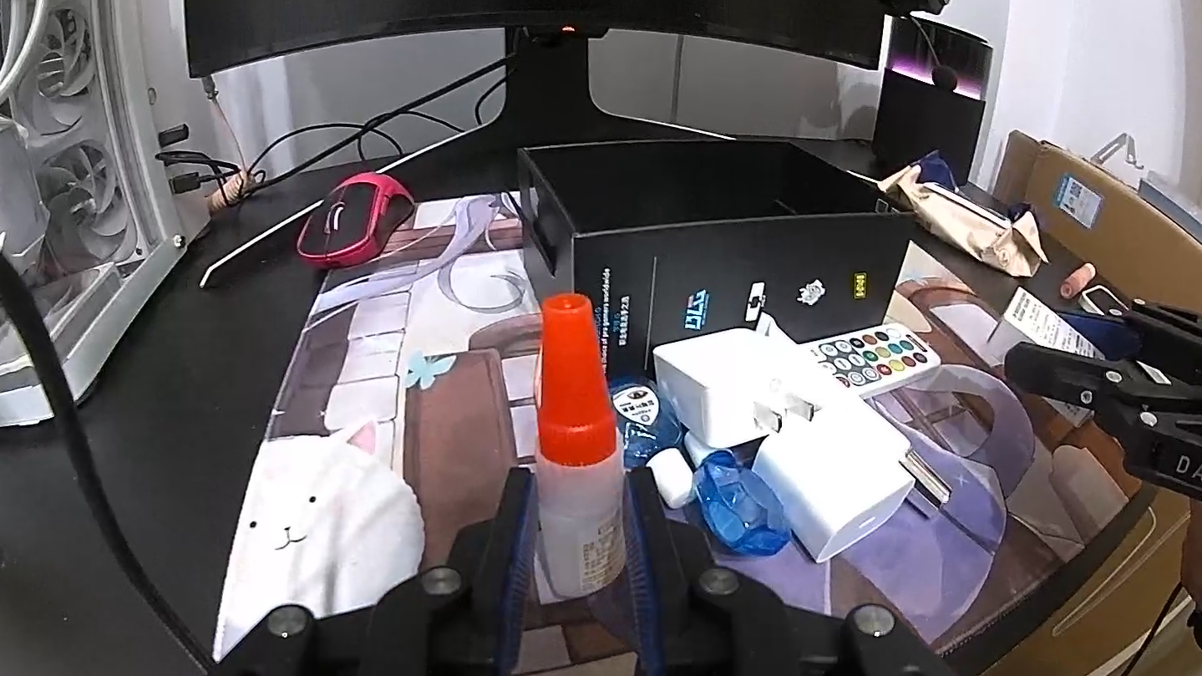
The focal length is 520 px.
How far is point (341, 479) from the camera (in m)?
0.175
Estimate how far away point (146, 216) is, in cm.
28.1
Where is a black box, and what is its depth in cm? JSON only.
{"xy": [679, 237], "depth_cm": 18.1}
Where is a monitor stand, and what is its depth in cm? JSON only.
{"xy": [550, 105], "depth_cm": 49.1}
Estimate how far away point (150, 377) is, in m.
0.221
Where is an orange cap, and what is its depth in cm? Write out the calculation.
Pixel: (577, 429)
Edge pixels: (577, 294), (577, 466)
Apparent size = 466 - 294 = 172 px
Actual size ≈ 3.6 cm
Depth = focal length × actual size / apparent size = 520 × 3.6 / 172 = 10.9 cm
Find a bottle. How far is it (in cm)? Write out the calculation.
Pixel: (577, 475)
Edge pixels: (537, 446), (619, 446)
Apparent size = 619 - 537 = 82 px
Actual size ≈ 1.8 cm
Depth = focal length × actual size / apparent size = 520 × 1.8 / 82 = 11.4 cm
